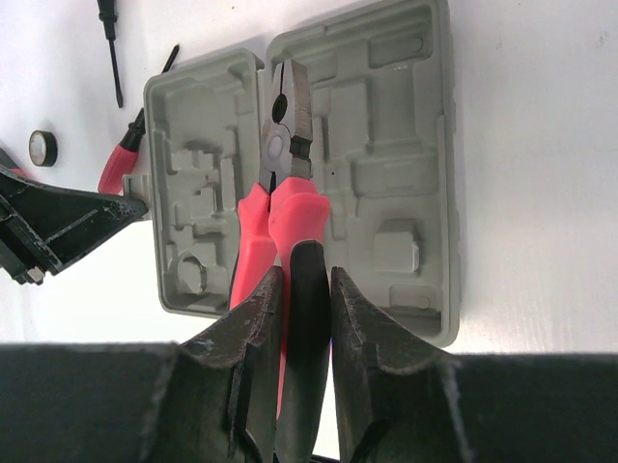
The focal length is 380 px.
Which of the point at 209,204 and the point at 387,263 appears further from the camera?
the point at 209,204

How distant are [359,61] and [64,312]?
458 millimetres

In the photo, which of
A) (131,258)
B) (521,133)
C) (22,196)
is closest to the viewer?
(521,133)

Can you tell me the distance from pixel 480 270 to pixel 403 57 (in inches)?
5.28

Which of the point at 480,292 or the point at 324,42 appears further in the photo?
the point at 324,42

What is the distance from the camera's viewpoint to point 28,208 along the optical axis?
0.870 feet

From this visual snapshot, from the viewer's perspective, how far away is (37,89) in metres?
0.457

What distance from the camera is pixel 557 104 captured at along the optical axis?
7.76 inches

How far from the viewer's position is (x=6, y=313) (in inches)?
21.47

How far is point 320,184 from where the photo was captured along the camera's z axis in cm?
25.8

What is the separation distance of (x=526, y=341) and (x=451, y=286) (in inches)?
2.01

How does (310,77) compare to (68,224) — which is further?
(68,224)

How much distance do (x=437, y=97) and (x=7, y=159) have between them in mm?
555

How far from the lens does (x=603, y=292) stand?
0.193m

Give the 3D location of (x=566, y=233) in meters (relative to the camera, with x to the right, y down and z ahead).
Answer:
(0.136, 0.001, 0.199)

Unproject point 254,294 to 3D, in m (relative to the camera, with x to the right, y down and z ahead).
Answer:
(-0.017, 0.019, 0.110)

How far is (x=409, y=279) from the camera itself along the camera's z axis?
0.778 ft

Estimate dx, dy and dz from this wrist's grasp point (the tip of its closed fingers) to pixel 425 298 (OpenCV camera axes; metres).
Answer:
(0.072, 0.025, 0.084)

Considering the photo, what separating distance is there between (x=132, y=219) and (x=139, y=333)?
0.473 feet

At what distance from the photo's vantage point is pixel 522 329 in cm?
21.3

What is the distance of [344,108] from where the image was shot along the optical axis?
24.3cm

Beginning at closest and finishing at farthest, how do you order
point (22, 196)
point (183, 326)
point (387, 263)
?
point (387, 263)
point (22, 196)
point (183, 326)

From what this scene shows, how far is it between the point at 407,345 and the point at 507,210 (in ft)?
0.554

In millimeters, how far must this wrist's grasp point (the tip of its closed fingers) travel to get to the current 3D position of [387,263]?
104

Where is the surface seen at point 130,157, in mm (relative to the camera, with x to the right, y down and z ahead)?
(-175, -71, 362)

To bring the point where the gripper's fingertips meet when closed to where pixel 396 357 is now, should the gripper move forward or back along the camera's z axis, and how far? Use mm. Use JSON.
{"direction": "back", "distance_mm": 82}

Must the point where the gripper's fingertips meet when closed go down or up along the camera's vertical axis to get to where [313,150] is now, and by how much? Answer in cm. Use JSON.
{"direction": "up", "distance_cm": 7.2}
